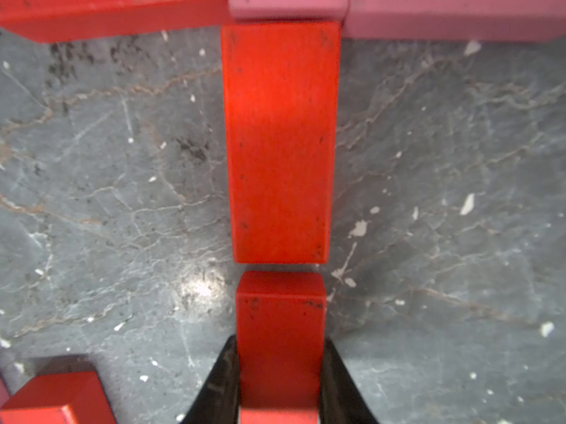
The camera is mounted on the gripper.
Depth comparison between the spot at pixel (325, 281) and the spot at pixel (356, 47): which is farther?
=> The spot at pixel (325, 281).
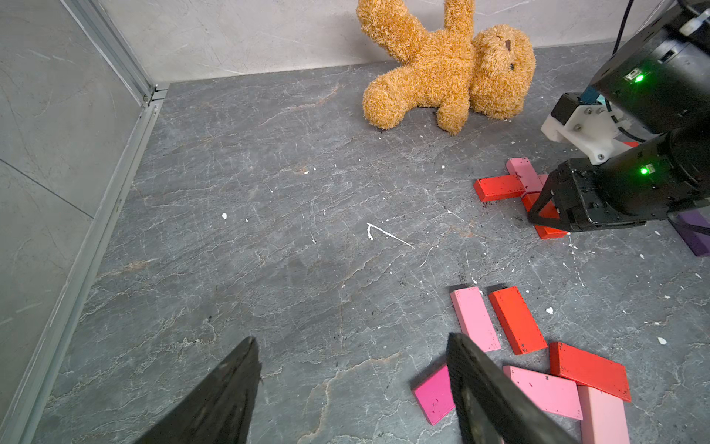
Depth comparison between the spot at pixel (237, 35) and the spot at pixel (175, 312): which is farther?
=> The spot at pixel (237, 35).
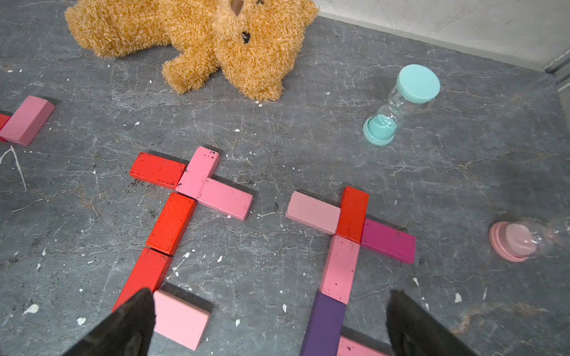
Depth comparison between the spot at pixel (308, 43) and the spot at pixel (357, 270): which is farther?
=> The spot at pixel (308, 43).
